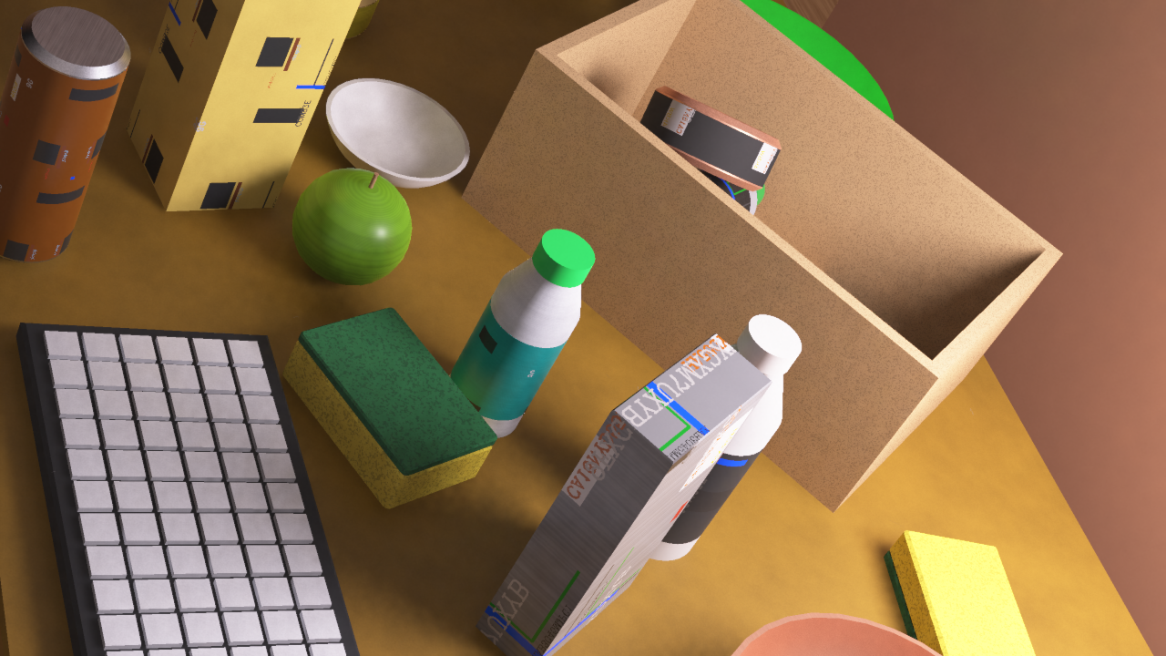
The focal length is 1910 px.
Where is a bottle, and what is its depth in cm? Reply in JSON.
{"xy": [524, 330], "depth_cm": 99.3}
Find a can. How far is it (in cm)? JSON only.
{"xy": [711, 138], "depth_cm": 112.5}
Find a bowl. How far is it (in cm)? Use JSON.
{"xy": [396, 132], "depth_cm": 119.8}
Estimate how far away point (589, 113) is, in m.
1.109
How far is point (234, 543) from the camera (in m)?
0.902
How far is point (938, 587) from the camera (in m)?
1.074
